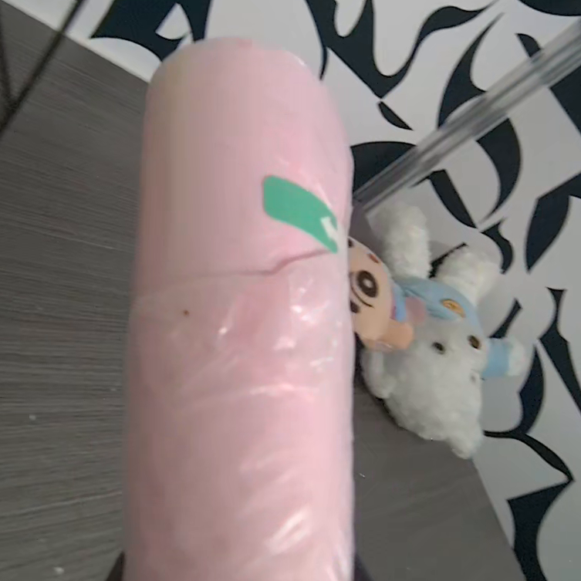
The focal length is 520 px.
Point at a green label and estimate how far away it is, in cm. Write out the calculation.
Position in the image: (288, 201)
Endpoints: (262, 188), (339, 232)
Apparent size = √((339 - 262)² + (232 - 188)²) = 89 px
True size ≈ 1.6 cm
Depth = focal length · true size / apparent size = 520 · 1.6 / 89 = 9.3 cm
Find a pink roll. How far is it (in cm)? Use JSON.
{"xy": [222, 366], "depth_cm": 7.4}
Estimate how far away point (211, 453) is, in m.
0.070
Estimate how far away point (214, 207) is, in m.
0.083
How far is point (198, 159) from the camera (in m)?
0.088
